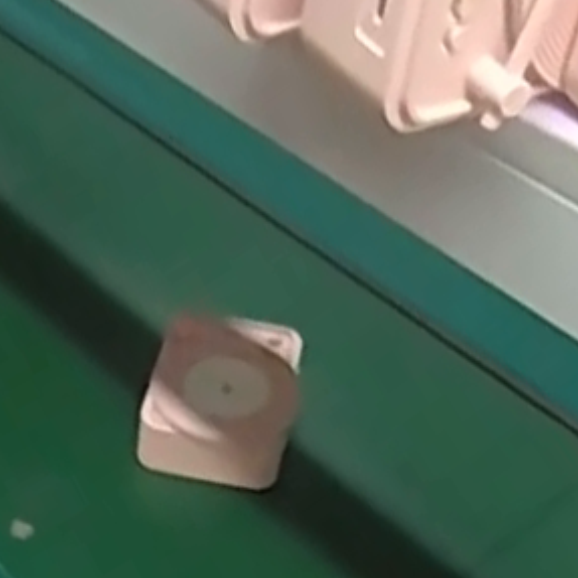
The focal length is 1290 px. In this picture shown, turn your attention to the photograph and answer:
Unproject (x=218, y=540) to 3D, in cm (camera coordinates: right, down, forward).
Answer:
(-4.6, 16.6, 83.8)

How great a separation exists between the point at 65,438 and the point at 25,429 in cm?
3.1

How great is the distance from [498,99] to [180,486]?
560mm

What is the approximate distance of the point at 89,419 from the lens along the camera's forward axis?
2.924 feet

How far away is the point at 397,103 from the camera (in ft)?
1.142

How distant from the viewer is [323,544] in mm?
845

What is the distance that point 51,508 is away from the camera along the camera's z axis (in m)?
0.829

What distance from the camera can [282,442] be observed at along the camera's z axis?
2.862 ft

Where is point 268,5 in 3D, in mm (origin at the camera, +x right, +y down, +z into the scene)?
(-6, -81, 377)

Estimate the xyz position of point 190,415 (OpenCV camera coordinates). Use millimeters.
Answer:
(-67, 86, 861)

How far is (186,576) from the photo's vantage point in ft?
2.667

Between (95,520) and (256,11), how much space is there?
1.699 ft

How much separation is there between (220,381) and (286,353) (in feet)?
0.241

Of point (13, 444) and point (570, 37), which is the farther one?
point (13, 444)

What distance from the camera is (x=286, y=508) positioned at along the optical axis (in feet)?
2.836

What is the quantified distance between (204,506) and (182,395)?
0.251 ft

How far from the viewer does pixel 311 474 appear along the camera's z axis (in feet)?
2.915

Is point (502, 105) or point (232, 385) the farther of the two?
point (232, 385)

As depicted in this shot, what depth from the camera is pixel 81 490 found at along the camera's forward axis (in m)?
0.841

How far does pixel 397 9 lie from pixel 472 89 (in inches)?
1.41

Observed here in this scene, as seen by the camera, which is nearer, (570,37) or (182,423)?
(570,37)
